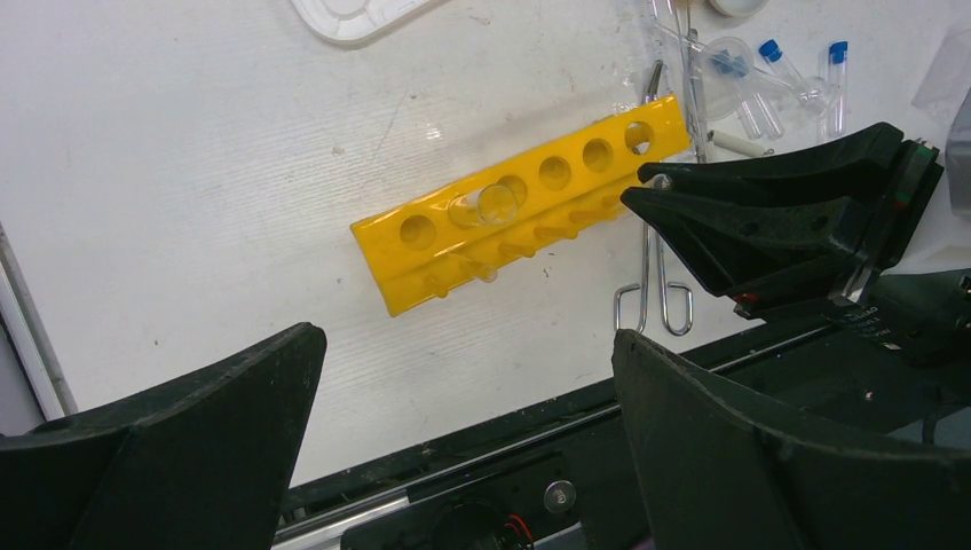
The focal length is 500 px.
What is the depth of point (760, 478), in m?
0.070
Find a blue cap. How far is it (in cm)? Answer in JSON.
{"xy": [770, 50], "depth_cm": 43.3}
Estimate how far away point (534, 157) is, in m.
0.311
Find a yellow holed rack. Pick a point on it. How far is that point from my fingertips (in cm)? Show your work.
Where the fingertips would meet: at (465, 337), depth ≈ 14.9 cm
Yellow holed rack: at (440, 243), depth ≈ 30.8 cm
Forward = object depth − fingertip depth = 30.8 − 14.9 = 15.9 cm
Right of the fingertips ≈ -2.1 cm
Down from the fingertips ≈ -4.0 cm
Straight-line distance = √(forward² + right² + down²) = √(15.9² + (-2.1)² + (-4.0)²) = 16.5 cm
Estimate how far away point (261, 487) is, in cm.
11.0
